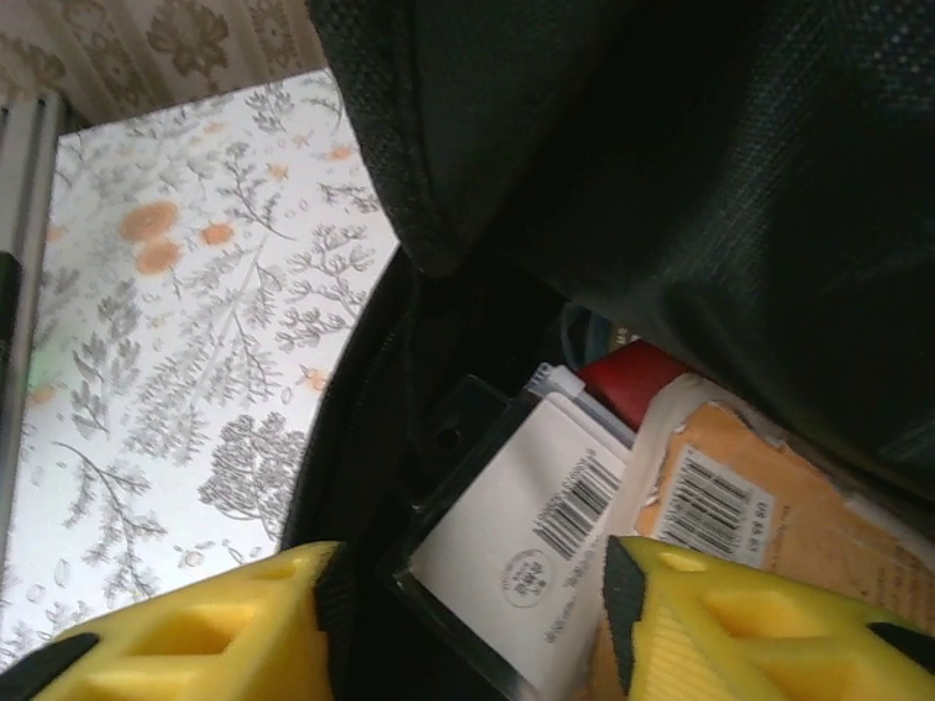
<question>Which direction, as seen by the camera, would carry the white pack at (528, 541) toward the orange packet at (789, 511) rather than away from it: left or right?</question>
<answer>Right.</answer>
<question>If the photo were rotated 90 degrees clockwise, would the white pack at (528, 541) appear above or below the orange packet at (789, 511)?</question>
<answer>Above.</answer>
